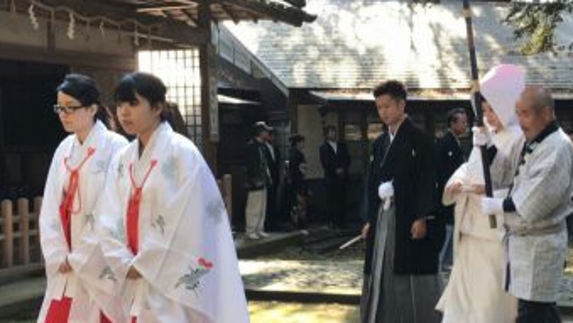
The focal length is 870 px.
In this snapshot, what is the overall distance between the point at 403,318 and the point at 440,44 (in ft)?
52.7

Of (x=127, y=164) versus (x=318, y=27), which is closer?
(x=127, y=164)

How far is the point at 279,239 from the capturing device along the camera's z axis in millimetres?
14100

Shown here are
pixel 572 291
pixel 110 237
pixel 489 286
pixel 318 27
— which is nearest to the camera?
pixel 110 237

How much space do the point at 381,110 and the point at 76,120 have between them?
7.26 ft

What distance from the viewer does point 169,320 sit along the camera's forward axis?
3.88 m

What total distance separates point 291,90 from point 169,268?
14.5 m

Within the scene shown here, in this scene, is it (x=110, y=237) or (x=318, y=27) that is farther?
(x=318, y=27)

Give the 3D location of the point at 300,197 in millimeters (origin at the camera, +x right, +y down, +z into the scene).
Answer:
(270, 699, 17076)

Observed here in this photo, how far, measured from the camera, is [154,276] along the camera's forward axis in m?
3.92

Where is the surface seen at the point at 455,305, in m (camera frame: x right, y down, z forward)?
(1.11, 0.95, 5.60)

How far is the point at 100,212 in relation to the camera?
4260 millimetres

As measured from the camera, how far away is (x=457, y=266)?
5631mm

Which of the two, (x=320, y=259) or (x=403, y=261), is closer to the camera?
(x=403, y=261)

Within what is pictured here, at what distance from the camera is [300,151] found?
1737 centimetres

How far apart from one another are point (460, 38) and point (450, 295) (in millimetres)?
16711

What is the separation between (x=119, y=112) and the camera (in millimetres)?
4093

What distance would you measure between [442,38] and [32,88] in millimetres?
10839

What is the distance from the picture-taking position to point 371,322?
5833mm

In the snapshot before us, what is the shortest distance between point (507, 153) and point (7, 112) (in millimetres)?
10702

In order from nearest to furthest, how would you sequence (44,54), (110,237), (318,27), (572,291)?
(110,237), (572,291), (44,54), (318,27)

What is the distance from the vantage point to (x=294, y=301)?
30.5ft

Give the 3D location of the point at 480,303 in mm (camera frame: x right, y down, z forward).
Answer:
(1254, 917, 5482)
